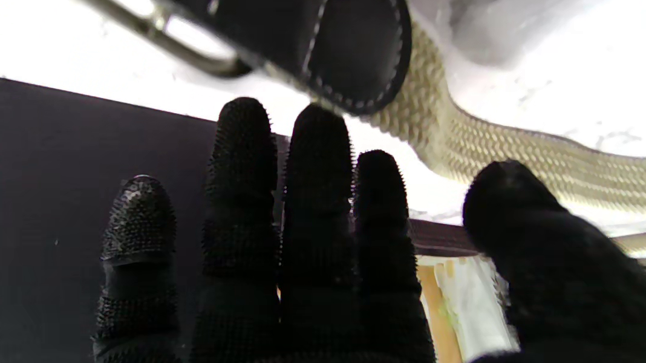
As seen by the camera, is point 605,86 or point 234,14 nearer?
point 234,14

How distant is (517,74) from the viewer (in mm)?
124

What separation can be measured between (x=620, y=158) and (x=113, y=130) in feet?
0.852

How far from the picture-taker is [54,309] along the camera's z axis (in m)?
0.121

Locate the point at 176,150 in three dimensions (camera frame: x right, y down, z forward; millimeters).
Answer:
(-70, -15, 154)

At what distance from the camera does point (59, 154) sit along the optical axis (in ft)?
0.435

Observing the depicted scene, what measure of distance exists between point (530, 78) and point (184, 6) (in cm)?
12.5

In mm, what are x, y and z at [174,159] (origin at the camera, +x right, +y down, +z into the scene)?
(-71, -10, 153)

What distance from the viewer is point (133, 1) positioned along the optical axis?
9.3 cm

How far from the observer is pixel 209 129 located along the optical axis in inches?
6.45

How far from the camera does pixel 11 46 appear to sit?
0.112m

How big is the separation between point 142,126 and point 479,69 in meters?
0.145

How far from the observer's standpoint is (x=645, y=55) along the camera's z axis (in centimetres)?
11.2

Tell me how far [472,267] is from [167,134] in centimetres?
132.9

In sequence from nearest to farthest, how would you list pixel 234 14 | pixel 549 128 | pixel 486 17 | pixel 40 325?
1. pixel 234 14
2. pixel 486 17
3. pixel 40 325
4. pixel 549 128

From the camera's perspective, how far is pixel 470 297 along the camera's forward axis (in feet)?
3.984

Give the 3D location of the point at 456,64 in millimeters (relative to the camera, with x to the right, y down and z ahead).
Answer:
(47, -41, 119)

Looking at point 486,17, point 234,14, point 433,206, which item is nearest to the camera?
point 234,14

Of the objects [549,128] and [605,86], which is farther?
[549,128]

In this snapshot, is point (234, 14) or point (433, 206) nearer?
point (234, 14)

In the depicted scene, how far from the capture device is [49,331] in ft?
0.390

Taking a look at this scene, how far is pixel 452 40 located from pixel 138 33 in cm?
10.3

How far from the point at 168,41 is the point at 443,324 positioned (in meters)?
1.158
